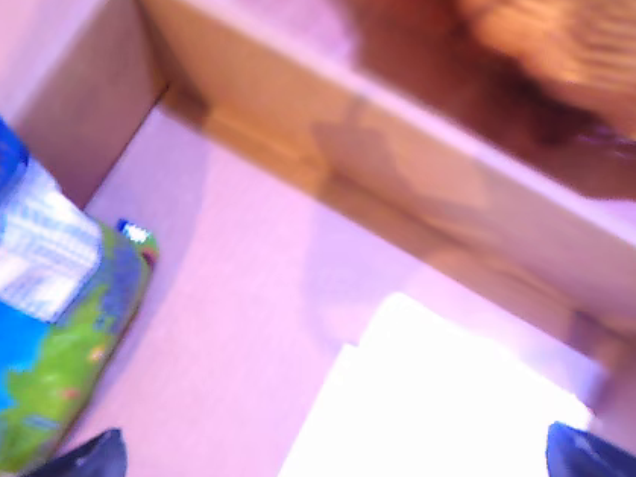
The distance from the camera to the spot at pixel [488, 274] comes out to 26.7 centimeters.
The z-distance from the camera to the spot at pixel [538, 243] is 23.7 centimeters.
The spot at pixel [114, 380] sits 25.2 centimeters from the camera.
The photo places the spot at pixel [582, 301] at a depth of 25.6 centimeters.
The distance from the camera to the spot at pixel [314, 439] is 24.5 centimeters.
The depth of the spot at pixel [263, 307] is 26.0 centimeters.
The spot at pixel [554, 178] appears at a camera distance of 27.9 centimeters.
